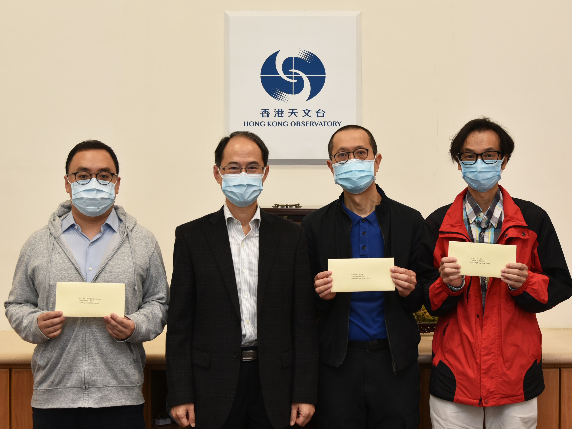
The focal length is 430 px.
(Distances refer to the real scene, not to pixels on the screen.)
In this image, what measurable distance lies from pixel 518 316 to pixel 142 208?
2706 mm

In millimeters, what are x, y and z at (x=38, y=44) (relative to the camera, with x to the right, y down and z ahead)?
(-1949, -1340, 3439)

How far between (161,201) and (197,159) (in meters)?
0.44

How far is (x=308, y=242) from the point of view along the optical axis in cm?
210

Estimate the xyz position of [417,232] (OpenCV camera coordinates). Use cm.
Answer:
(63, 9, 206)

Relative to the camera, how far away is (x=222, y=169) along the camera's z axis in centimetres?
198

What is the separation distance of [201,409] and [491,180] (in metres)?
1.57

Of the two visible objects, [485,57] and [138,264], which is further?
[485,57]

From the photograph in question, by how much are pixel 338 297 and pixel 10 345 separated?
89.0 inches

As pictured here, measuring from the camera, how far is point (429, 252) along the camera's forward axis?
200 centimetres

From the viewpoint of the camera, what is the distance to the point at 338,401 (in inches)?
74.6

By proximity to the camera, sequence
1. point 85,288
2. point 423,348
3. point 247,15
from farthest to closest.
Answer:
point 247,15, point 423,348, point 85,288

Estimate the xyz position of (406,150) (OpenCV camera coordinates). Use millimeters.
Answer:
(953, -506, 3424)

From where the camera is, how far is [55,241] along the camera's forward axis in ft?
6.29

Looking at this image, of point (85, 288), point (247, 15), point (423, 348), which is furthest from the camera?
point (247, 15)

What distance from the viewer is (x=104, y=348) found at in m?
1.87

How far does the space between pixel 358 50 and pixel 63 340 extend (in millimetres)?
2820

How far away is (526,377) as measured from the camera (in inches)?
72.2

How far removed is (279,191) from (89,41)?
191 cm

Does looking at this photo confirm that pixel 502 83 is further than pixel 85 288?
Yes

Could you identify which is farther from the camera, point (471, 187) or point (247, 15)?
point (247, 15)

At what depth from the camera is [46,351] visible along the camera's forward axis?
1869 millimetres

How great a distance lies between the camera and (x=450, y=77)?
11.2 feet
